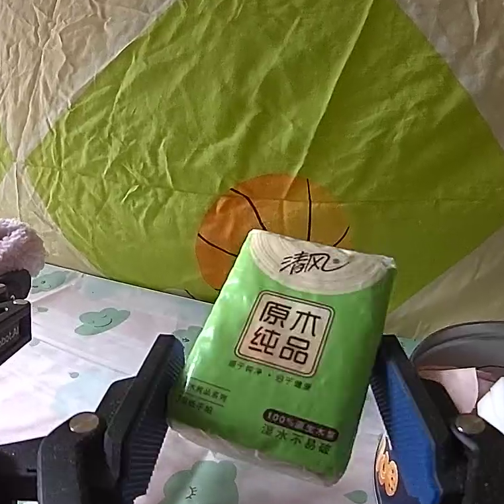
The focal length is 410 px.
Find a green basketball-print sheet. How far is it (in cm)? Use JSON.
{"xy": [452, 34], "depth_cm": 29.7}
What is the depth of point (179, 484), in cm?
19.7
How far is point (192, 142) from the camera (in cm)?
36.5
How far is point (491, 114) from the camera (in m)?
0.31
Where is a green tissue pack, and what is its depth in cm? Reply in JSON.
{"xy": [275, 378], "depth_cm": 9.7}
